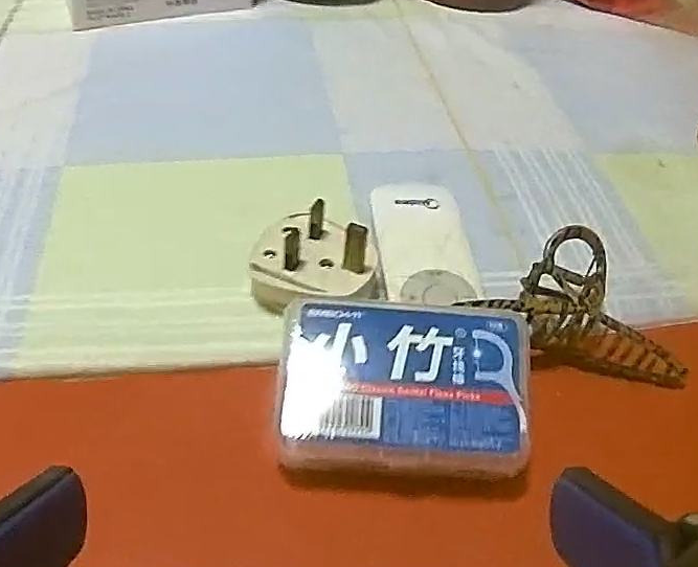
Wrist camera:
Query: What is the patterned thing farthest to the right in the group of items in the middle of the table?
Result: It is a hair claw clip with a dark and yellowish-brown striped pattern.
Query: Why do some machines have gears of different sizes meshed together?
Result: Meshing gears of different sizes lets a machine trade speed for turning force, or the other way around.
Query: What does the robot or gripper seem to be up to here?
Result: It seems to be approaching a small group of household items, perhaps to pick one up.
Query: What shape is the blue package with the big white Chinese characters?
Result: Rectangular with rounded corners
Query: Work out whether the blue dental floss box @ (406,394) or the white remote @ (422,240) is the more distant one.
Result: The white remote
